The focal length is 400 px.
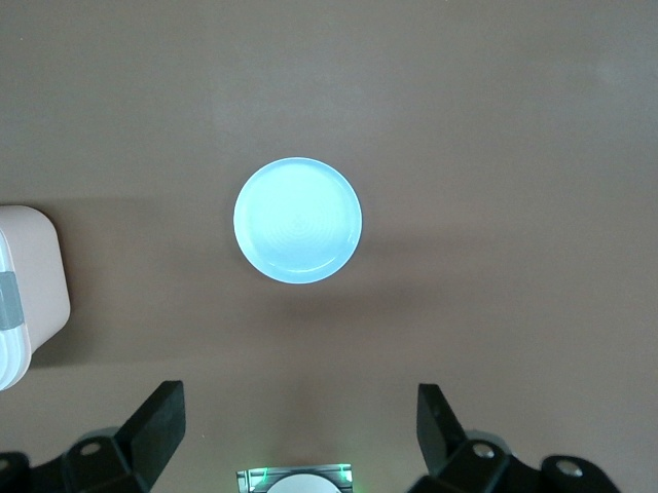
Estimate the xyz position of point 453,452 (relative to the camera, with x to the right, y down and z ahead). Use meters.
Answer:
(0.034, 0.058, 0.111)

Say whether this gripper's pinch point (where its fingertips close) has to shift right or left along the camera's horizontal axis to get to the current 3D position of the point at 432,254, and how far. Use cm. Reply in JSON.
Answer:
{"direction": "right", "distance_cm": 16.6}

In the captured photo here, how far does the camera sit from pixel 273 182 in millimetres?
572

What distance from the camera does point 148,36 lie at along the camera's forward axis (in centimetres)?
53.1

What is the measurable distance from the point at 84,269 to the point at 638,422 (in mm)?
959

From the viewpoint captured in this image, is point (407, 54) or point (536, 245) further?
point (536, 245)

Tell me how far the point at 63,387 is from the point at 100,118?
42.8 cm

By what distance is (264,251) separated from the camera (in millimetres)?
594

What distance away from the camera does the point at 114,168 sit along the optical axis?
56.6 centimetres

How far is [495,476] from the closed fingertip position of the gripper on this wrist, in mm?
85

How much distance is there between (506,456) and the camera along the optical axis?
0.338ft

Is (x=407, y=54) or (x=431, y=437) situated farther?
(x=407, y=54)

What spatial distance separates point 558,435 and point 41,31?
101.5 centimetres

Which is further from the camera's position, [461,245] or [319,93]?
[461,245]

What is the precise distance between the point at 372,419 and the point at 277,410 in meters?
0.162

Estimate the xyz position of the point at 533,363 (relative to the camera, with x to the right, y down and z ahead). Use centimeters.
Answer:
(33.7, 19.3, 66.1)

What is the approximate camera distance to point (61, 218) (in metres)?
0.576

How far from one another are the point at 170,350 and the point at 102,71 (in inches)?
16.47

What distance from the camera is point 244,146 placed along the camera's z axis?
0.567 meters

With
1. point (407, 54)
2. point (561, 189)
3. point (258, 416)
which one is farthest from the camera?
point (258, 416)

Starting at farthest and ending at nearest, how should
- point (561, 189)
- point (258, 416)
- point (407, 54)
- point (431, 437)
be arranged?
point (258, 416), point (561, 189), point (407, 54), point (431, 437)

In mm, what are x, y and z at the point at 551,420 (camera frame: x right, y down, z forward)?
(383, 301, 687)

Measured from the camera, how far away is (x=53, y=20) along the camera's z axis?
1.714 feet

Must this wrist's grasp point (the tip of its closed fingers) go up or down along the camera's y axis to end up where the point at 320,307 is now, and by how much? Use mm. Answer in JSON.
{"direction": "down", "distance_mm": 33}

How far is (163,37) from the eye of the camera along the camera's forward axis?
0.532 meters

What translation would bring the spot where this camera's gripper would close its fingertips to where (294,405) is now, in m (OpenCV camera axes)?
(-0.051, 0.201, 0.494)

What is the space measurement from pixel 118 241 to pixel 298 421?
0.406m
